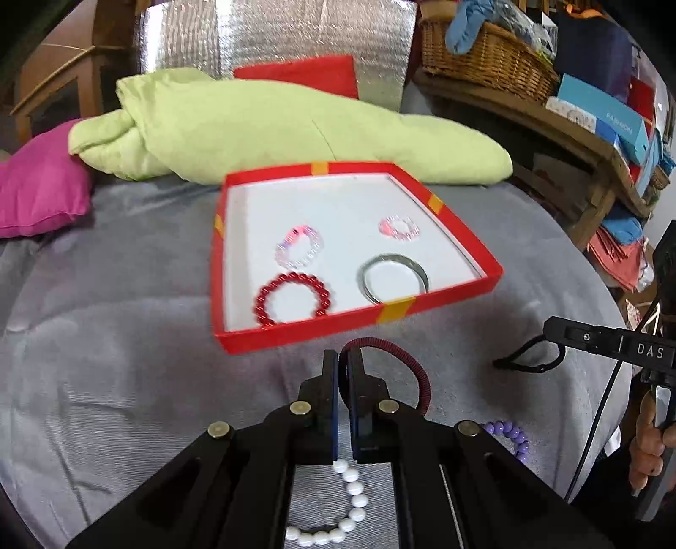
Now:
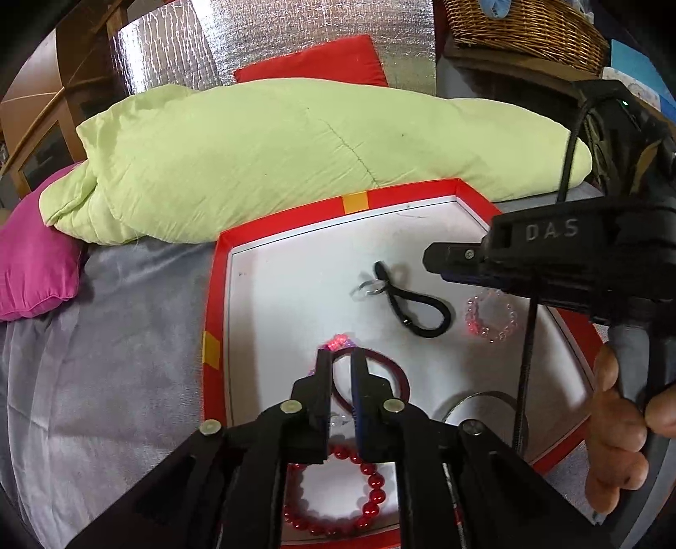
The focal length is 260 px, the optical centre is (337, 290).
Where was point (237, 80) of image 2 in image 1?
[235, 77]
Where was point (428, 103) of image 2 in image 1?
[381, 112]
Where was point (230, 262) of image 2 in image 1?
[230, 194]
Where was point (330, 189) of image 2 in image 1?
[304, 158]
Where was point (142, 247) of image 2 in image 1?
[151, 185]
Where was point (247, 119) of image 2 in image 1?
[260, 104]
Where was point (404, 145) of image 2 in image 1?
[357, 137]
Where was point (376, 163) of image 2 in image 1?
[337, 145]
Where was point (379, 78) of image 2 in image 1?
[352, 92]
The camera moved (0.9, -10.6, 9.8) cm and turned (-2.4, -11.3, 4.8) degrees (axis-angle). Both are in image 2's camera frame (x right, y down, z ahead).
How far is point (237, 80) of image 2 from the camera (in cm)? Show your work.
Same point in image 1: (235, 77)
Lens distortion: too large to triangulate
Estimated depth ≈ 52.5 cm
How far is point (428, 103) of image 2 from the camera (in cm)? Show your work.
Same point in image 1: (381, 112)
Lens distortion: too large to triangulate
Estimated depth ≈ 22.6 cm
